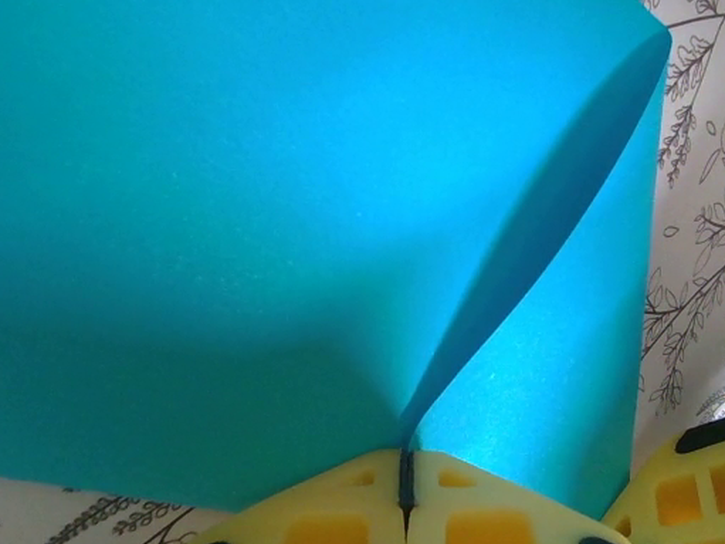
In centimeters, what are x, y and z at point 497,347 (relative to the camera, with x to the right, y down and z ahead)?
(2.4, 1.3, 9.6)

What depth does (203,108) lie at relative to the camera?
6.3 centimetres

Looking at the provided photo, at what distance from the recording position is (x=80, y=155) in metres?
0.059

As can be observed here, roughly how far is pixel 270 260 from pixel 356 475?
0.034 m

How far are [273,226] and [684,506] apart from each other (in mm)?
112

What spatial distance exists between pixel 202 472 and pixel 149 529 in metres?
0.010

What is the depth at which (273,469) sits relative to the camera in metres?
0.079

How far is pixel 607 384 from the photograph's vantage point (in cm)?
11.6

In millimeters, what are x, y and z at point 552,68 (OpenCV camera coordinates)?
(31, -33, 88)

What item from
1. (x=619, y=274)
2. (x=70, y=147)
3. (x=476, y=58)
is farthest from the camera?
(x=619, y=274)

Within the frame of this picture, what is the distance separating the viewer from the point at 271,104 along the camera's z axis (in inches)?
2.65

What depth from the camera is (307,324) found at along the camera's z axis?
0.076 meters

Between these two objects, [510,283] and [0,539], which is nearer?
[0,539]

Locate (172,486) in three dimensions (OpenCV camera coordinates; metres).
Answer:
(-0.025, 0.028, 0.073)

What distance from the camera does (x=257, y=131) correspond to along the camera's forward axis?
2.64 inches

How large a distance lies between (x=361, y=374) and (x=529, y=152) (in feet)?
0.148

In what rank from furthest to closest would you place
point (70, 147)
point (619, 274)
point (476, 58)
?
point (619, 274) > point (476, 58) > point (70, 147)

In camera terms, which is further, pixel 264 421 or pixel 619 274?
pixel 619 274

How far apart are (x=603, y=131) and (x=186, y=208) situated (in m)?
0.074

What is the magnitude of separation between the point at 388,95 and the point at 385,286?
27 mm

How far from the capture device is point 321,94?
0.230 ft

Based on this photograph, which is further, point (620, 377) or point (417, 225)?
point (620, 377)

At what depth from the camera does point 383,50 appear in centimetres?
7.3
